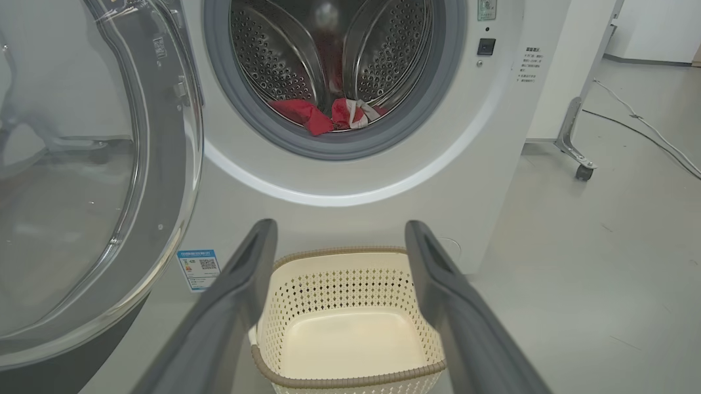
Q1. Which of the point at (250, 94) and the point at (570, 56) is at the front, depth-wise?
A1. The point at (250, 94)

Q2. Which of these is closer to the viewer: the point at (627, 113) or the point at (497, 153)?
A2. The point at (497, 153)

Q3. quick q: the point at (631, 68) under 5000 mm from the cam? Yes or no?
A3. Yes

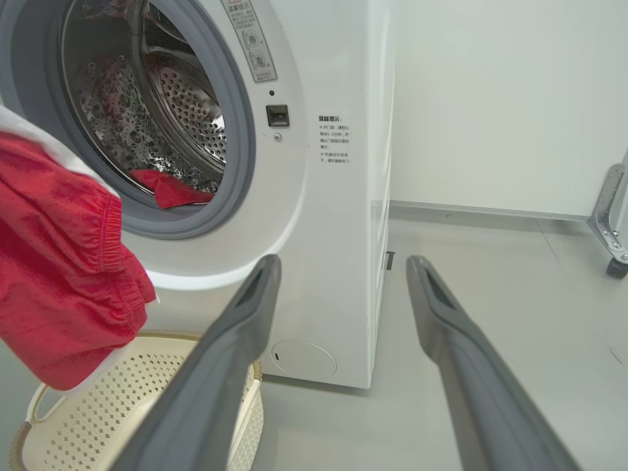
Q4. Which of the point at (523, 437) and the point at (137, 352) is at the front, depth-wise?
A4. The point at (523, 437)

Q5. Which of these is closer to the viewer: the point at (301, 431) or the point at (203, 432)?
A5. The point at (203, 432)

Q6. quick q: the point at (337, 353) under 1000 mm from the cam? Yes or no?
A6. Yes

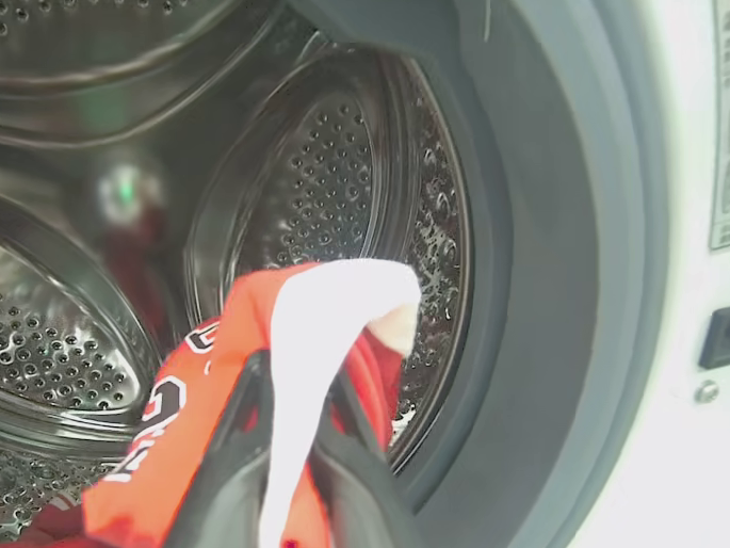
Q7. Which of the point at (722, 248) and the point at (547, 152) is at the front, depth-wise?
A7. The point at (547, 152)

Q8. Which of these is closer to the viewer: the point at (556, 435) or the point at (153, 320)?
A8. The point at (556, 435)

Q9. quick q: the point at (548, 431) under 70 mm from the cam? Yes or no?
A9. No

